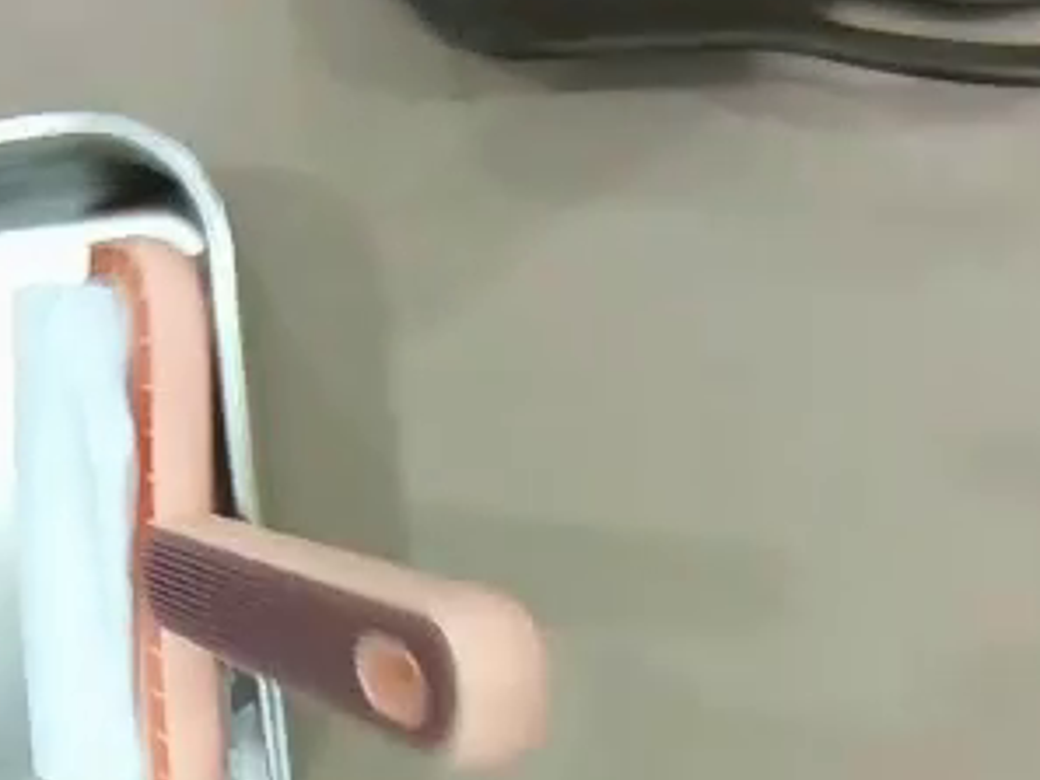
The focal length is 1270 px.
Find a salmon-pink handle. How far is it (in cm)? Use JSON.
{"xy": [425, 655], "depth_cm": 19.4}
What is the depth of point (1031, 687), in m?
0.32
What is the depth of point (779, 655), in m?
0.32
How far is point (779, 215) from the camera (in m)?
0.30
